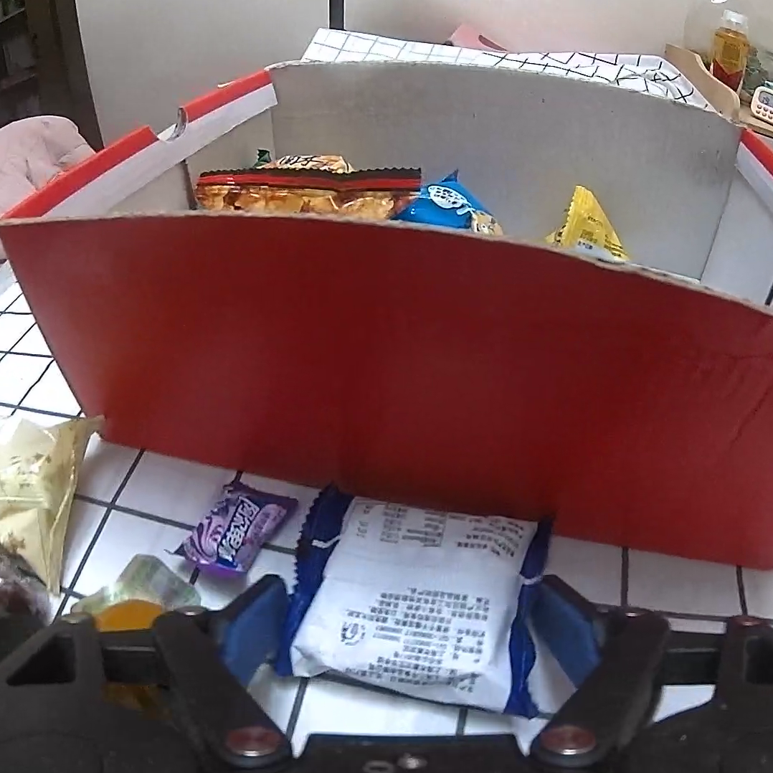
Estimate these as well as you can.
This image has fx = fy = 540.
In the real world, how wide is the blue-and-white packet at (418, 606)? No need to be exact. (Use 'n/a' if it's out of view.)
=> Around 0.06 m
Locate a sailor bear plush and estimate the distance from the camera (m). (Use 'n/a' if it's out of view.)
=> n/a
